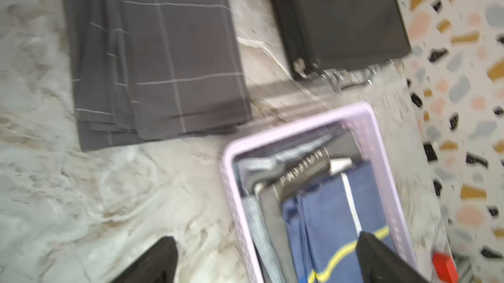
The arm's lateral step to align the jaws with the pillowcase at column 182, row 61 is 0.114 metres to the left.
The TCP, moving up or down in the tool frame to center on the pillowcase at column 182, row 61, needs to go 0.044 metres up.
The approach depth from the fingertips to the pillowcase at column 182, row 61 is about 0.211 metres.
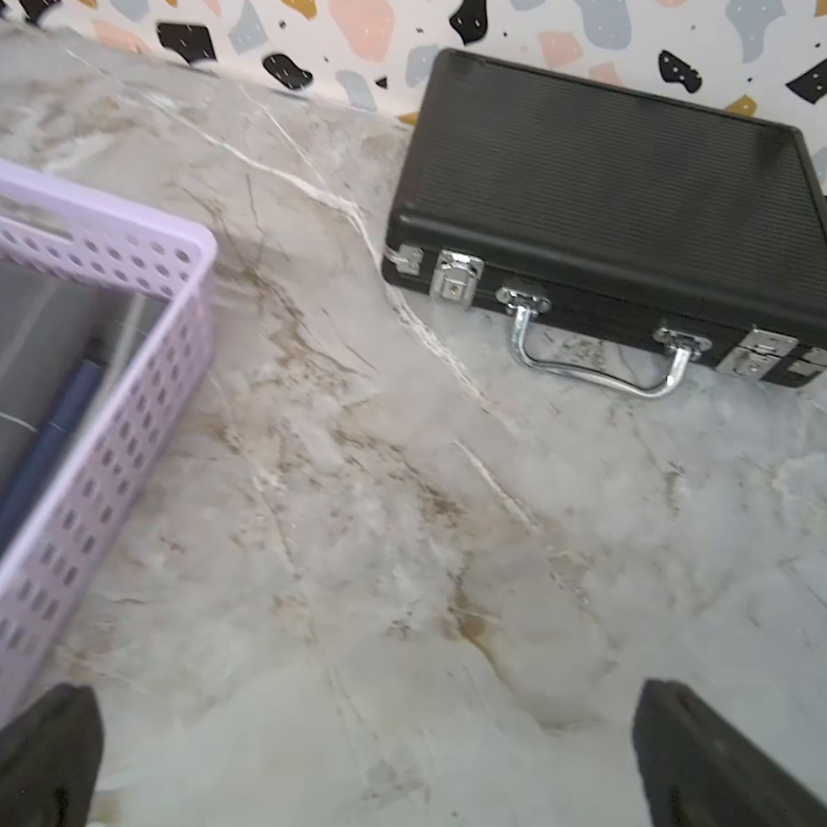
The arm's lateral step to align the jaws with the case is 0.162 metres to the right.
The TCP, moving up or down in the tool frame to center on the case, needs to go 0.032 metres up.
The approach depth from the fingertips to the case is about 0.340 metres.
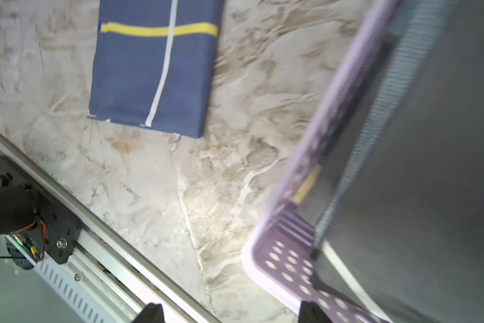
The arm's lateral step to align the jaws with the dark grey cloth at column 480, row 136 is 0.149 metres to the right.
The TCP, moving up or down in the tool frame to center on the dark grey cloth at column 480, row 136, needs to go 0.048 metres up.
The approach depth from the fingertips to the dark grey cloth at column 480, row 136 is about 0.076 metres.
